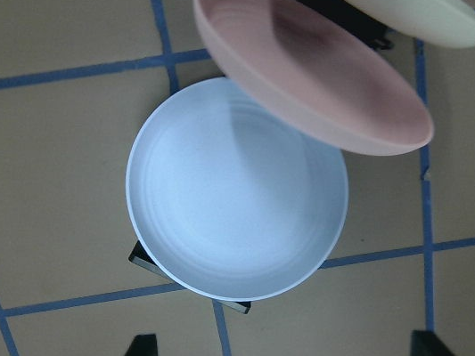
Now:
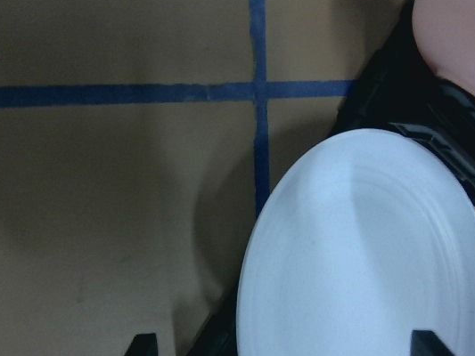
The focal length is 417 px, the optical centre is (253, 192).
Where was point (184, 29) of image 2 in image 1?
[117, 30]
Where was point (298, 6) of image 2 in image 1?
[184, 3]
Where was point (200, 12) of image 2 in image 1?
[125, 19]
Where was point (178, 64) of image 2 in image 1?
[117, 50]
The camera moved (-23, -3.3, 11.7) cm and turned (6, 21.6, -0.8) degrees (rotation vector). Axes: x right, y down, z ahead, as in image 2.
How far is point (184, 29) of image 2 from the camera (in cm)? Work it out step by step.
Match in image 1: (117, 30)
Lens distortion: small
With the camera's turn undone = (117, 30) rotated by (-6, -21.6, 0.8) degrees = (-79, 45)
Disparity in x = -79 - 184 = -263 px
Pixels from centre = -79 - 253 = -332 px
Depth = (focal length * move right - pixels from centre * move ahead) / disparity = (417 * (-23) - (-332) * 11.7) / (-263) = (-9591 - (-3884.4)) / (-263) = -5706.6 / (-263) = 21.7 cm
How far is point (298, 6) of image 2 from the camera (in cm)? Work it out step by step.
Match in image 1: (184, 3)
Lens distortion: small
With the camera's turn undone = (184, 3) rotated by (-6, -21.6, 0.8) degrees = (13, 29)
Disparity in x = 13 - 298 = -285 px
Pixels from centre = 13 - 253 = -240 px
Depth = (focal length * move right - pixels from centre * move ahead) / disparity = (417 * (-23) - (-240) * 11.7) / (-285) = (-9591 - (-2808)) / (-285) = -6783 / (-285) = 23.8 cm
